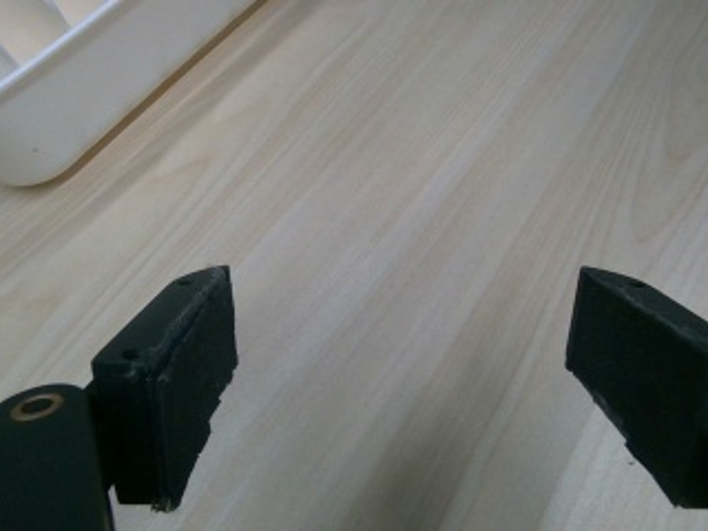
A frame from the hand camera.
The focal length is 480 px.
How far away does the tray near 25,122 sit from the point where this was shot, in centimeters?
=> 18.1 centimeters.
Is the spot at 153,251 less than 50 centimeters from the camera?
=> Yes.
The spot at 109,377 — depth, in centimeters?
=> 6.4 centimeters.
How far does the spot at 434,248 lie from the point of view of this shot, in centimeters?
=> 17.8 centimeters.
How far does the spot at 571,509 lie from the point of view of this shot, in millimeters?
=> 133 millimeters.
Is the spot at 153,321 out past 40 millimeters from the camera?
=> Yes.
